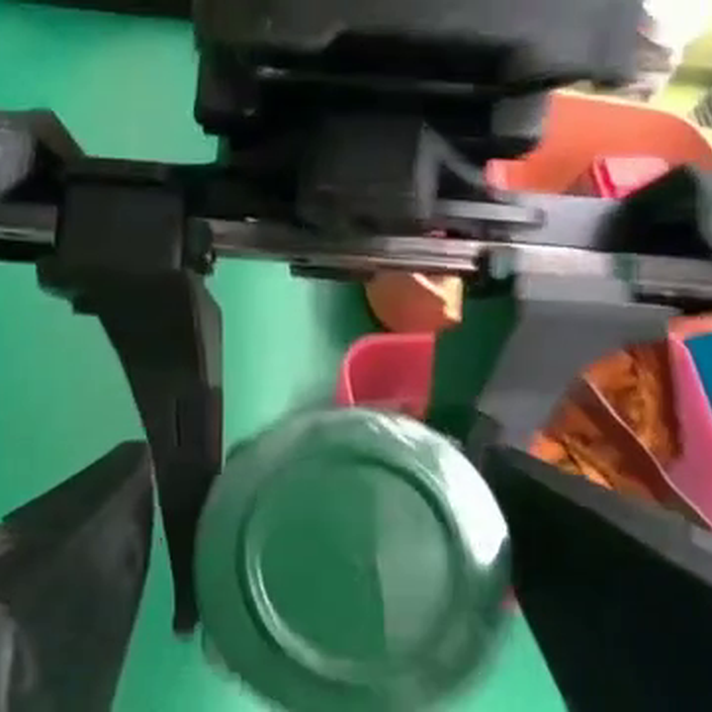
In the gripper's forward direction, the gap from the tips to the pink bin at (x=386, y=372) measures 8.4 inches.
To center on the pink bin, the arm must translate right.
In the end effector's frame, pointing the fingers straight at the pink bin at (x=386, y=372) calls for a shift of 2.1 inches to the right and 2.7 inches down.
